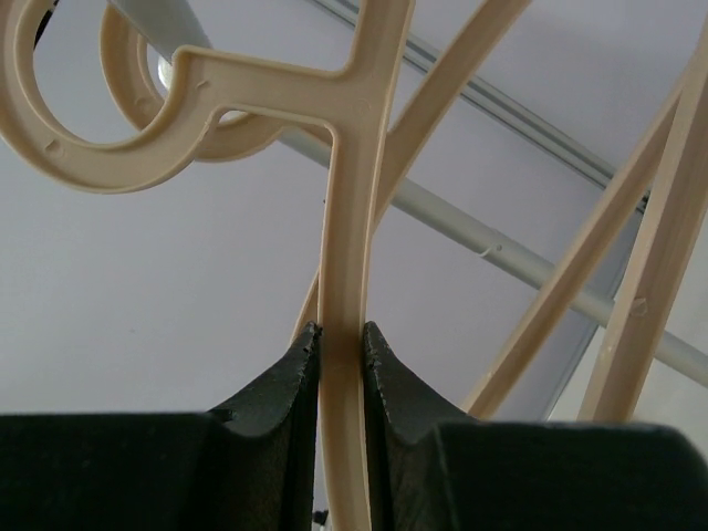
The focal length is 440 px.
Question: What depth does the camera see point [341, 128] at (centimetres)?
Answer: Roughly 12.7 centimetres.

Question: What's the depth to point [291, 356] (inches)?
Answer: Roughly 4.3 inches.

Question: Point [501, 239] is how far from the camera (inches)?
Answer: Roughly 11.9 inches.

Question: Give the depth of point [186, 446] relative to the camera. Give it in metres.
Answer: Roughly 0.033 metres.

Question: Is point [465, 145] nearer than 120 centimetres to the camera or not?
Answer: Yes.

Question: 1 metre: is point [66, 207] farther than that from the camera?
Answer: No.

